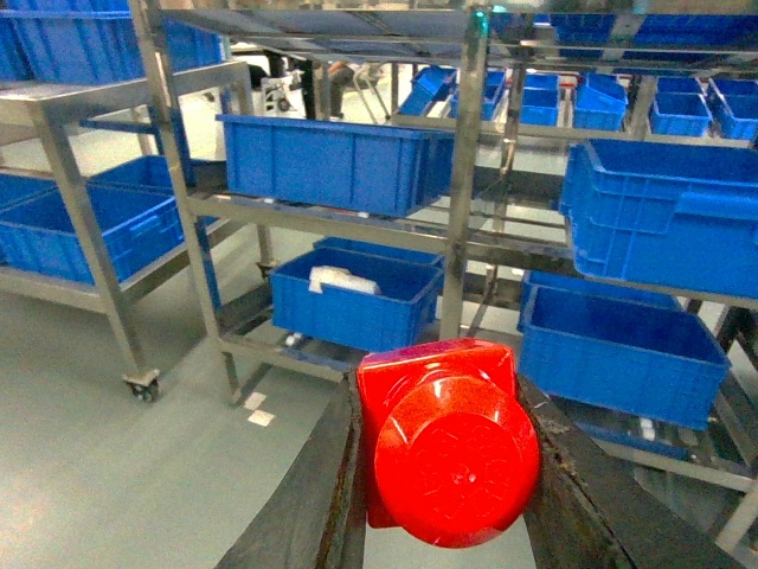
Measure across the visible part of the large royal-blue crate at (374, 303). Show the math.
Real size ≈ 45.7 cm
Opposite edges: (271, 284), (432, 314)
Apparent size = sqrt((432 - 271)^2 + (314 - 284)^2) = 164 px
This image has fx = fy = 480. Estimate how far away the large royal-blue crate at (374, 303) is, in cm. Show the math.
Depth = focal length * real size / apparent size = 480 * 45.7 / 164 = 133.8 cm
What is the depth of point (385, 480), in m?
0.08
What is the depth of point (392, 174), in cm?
97.1
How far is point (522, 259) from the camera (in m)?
0.88
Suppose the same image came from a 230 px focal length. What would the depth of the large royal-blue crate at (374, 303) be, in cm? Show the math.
Depth = focal length * real size / apparent size = 230 * 45.7 / 164 = 64.1 cm
